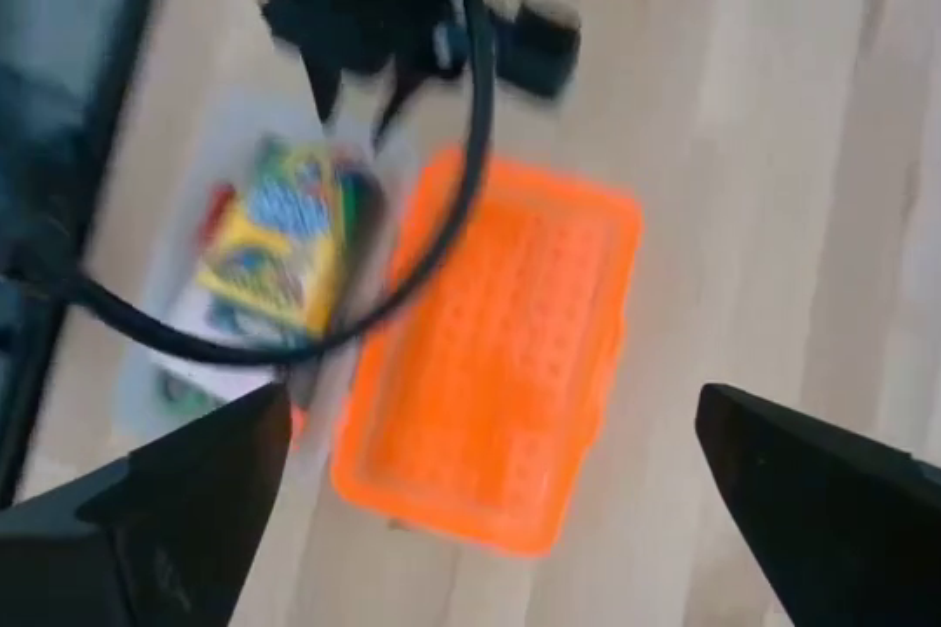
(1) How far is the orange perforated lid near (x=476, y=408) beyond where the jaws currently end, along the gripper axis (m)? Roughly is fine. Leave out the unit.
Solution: 0.22
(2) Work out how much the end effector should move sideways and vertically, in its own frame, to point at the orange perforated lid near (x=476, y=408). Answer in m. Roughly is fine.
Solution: right 0.01, then down 0.13
